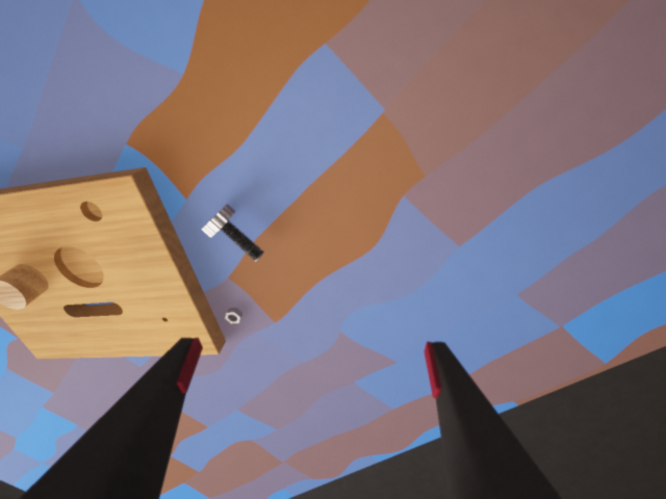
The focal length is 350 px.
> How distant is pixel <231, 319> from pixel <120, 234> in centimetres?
8.5
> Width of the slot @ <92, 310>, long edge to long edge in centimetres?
1.1
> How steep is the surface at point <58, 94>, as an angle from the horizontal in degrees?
0
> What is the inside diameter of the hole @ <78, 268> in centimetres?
3.1
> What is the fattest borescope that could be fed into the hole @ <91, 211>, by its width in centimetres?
1.2
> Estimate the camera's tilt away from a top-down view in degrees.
33
